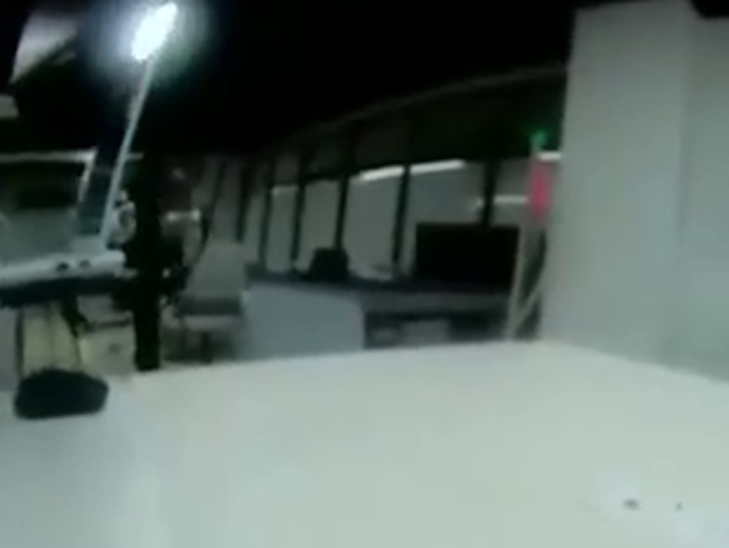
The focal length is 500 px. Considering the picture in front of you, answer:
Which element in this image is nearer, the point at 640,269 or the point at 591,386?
the point at 591,386

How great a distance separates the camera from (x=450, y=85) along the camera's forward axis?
3747 millimetres

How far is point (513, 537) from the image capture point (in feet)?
0.737

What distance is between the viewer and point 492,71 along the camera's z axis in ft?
11.385

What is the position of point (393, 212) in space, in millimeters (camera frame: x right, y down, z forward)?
(234, -517, 4193)

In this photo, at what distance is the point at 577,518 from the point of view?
0.794ft

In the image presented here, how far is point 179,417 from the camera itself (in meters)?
0.411

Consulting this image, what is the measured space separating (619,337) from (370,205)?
105.27 inches

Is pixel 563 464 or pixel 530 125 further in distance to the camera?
pixel 530 125

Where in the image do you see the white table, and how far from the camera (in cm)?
(292, 490), 28.0 cm

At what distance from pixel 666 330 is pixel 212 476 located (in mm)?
2171

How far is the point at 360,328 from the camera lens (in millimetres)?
2085

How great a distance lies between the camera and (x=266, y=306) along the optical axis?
2.612m

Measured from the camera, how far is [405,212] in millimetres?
4104

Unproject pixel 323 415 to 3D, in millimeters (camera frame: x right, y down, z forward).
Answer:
(-39, 124, 435)

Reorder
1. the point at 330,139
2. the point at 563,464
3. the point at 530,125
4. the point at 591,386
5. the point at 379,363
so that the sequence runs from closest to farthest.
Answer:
1. the point at 563,464
2. the point at 591,386
3. the point at 379,363
4. the point at 530,125
5. the point at 330,139

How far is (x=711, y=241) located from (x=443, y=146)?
89.79 inches

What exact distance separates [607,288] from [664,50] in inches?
53.27
